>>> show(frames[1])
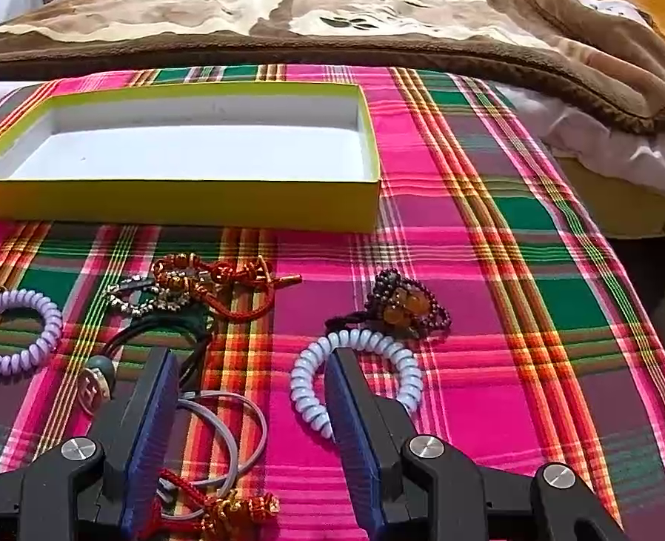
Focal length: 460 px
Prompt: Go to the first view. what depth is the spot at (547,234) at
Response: 10.6 inches

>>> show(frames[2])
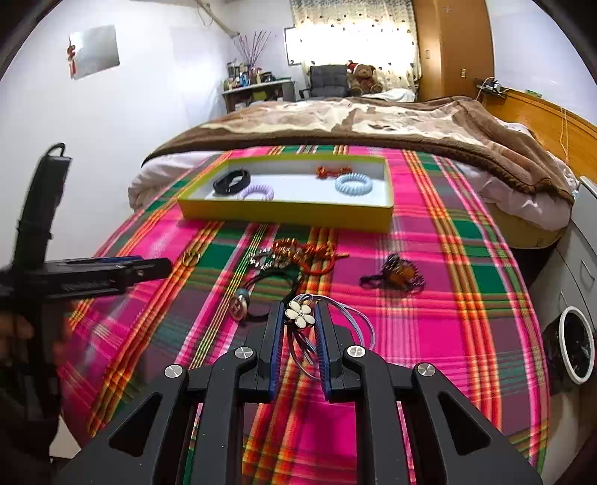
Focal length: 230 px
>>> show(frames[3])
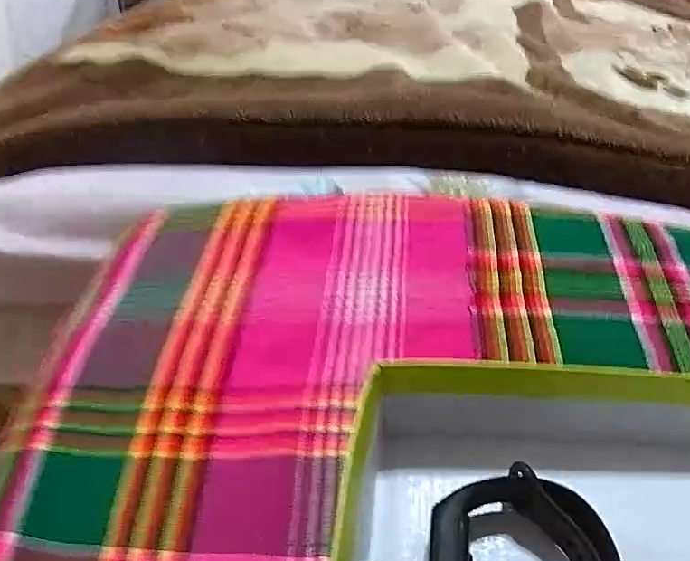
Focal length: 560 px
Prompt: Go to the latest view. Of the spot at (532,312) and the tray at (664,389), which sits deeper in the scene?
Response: the spot at (532,312)

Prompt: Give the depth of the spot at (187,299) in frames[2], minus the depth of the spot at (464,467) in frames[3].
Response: 1.3 inches

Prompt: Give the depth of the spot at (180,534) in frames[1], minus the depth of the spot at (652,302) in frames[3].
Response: -3.6 inches

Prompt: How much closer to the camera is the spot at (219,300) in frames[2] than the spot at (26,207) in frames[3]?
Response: 8.6 inches

